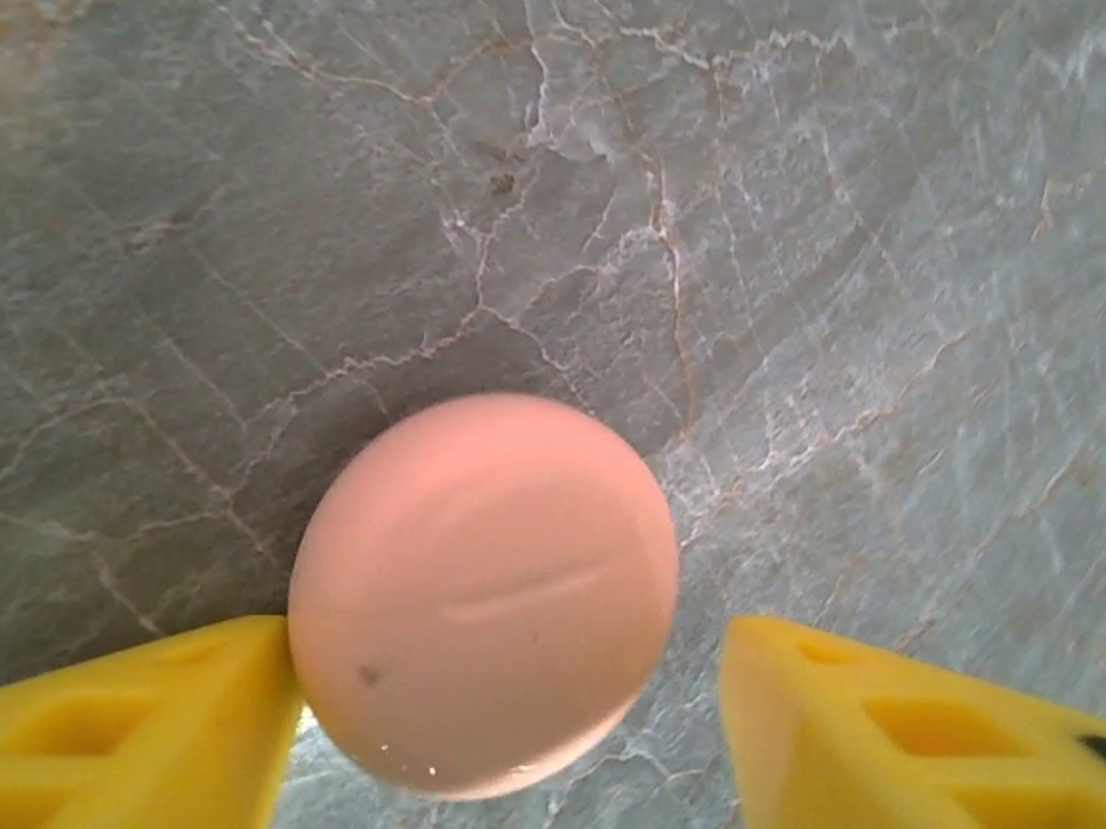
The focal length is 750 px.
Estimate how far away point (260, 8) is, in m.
0.08
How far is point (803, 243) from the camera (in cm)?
12.8
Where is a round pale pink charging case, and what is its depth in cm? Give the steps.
Location: (484, 585)
Edges: (335, 742), (629, 447)
Apparent size = √((629 − 335)² + (742 − 447)²) = 416 px
True size ≈ 4.6 cm
Depth = focal length × true size ÷ apparent size = 750 × 4.6 ÷ 416 = 8.3 cm
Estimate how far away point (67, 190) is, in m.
0.07
